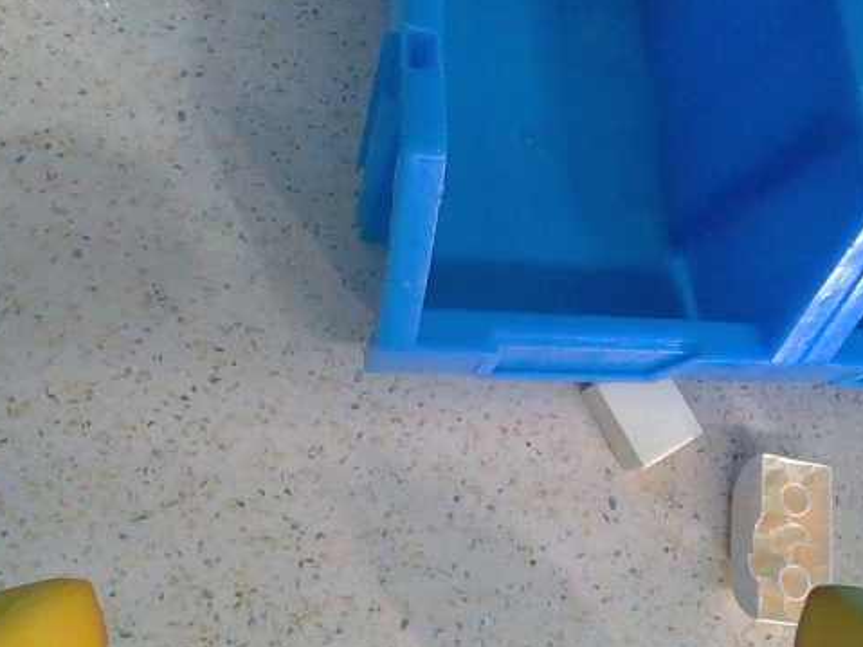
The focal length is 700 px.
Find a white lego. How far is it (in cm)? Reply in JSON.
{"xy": [784, 496], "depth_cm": 27.6}
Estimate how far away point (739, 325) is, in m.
0.250
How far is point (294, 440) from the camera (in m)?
0.261
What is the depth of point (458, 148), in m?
0.302
